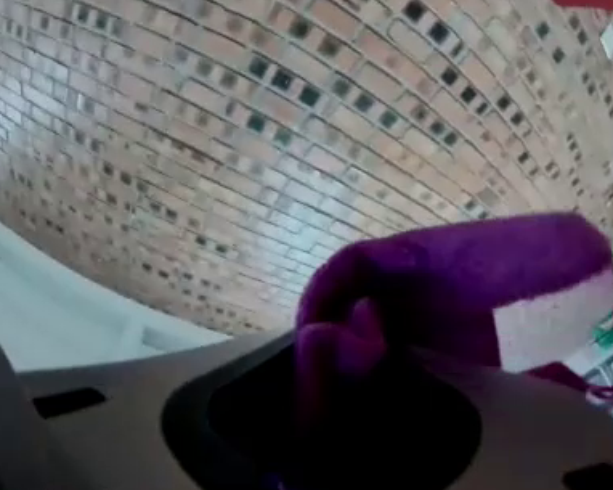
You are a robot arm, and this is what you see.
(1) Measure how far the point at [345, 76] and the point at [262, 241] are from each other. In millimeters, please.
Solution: 582
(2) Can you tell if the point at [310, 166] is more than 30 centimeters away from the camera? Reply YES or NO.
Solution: YES
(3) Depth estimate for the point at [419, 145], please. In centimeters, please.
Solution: 57.3
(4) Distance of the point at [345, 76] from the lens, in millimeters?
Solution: 462
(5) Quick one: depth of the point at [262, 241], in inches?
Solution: 33.0
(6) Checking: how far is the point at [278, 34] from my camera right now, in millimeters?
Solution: 402
